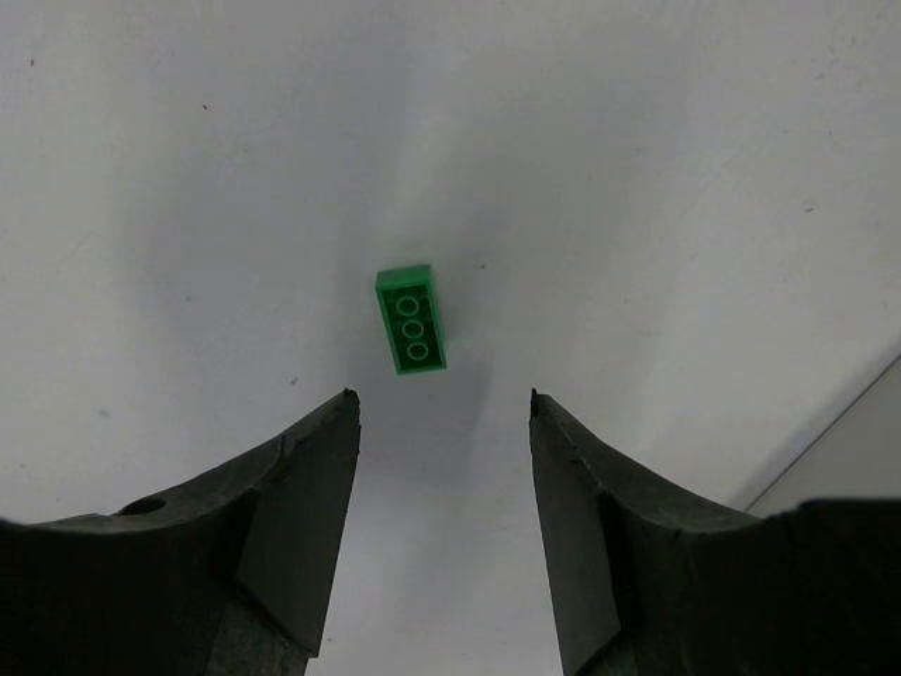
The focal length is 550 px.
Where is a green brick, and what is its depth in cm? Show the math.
Pixel: (404, 289)
Edges: (384, 324), (438, 315)
Size in pixels = √((438 - 384)² + (324 - 315)²) = 55 px
True size ≈ 1.7 cm
Distance = focal length × true size / size in pixels = 550 × 1.7 / 55 = 17.0 cm
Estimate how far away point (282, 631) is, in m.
0.088
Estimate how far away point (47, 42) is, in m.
0.128
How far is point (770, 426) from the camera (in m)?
0.207
